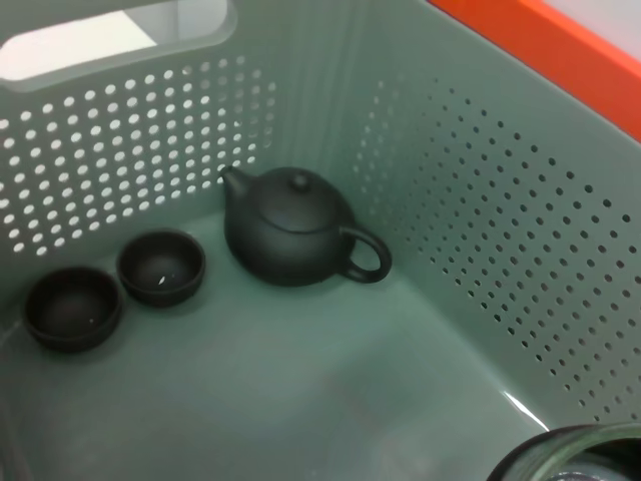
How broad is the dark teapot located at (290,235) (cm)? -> 8.3 cm
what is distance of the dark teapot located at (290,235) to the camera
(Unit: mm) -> 345 mm
